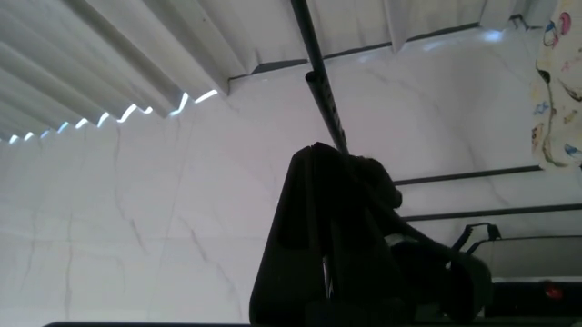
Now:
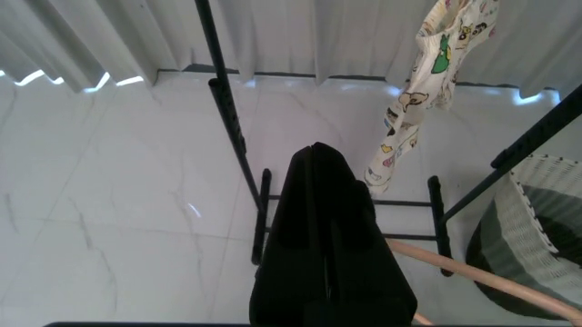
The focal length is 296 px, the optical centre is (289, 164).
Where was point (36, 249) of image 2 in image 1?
[163, 265]
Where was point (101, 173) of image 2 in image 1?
[200, 189]
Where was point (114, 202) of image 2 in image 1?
[217, 214]
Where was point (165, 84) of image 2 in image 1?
[238, 92]
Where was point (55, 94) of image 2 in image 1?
[147, 123]
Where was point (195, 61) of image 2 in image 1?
[262, 61]
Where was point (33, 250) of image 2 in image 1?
[161, 266]
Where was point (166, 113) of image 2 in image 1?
[245, 119]
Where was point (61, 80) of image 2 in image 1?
[150, 109]
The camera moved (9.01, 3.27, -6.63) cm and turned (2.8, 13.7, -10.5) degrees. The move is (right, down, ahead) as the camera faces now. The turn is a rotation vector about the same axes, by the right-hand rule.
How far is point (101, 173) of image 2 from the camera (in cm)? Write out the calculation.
Same point in image 1: (200, 189)
Lens distortion: small
Corrected for the turn = (200, 189) rotated by (-2.8, -13.7, 10.5) degrees = (110, 182)
Parallax in x = 110 − 101 = 9 px, too small to triangulate
Estimated depth ≈ 137.0 cm
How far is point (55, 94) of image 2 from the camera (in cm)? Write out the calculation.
Same point in image 1: (147, 123)
Lens distortion: small
Corrected for the turn = (147, 123) rotated by (-2.8, -13.7, 10.5) degrees = (60, 96)
Parallax in x = 60 − 55 = 5 px, too small to triangulate
Estimated depth ≈ 162.0 cm
